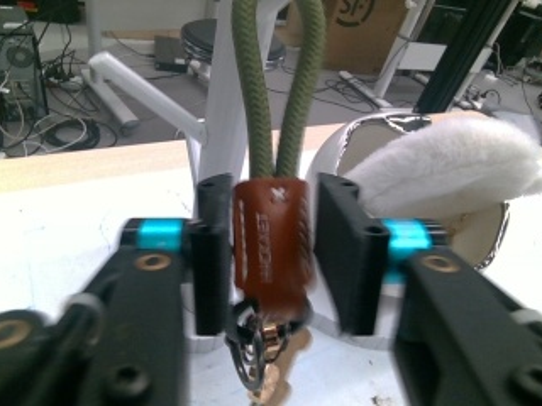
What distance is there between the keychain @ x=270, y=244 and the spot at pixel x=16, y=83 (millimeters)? 1633 millimeters
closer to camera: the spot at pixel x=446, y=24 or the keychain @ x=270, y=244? the keychain @ x=270, y=244
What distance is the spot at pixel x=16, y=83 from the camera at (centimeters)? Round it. 132 centimeters
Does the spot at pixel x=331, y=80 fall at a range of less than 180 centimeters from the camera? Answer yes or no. no
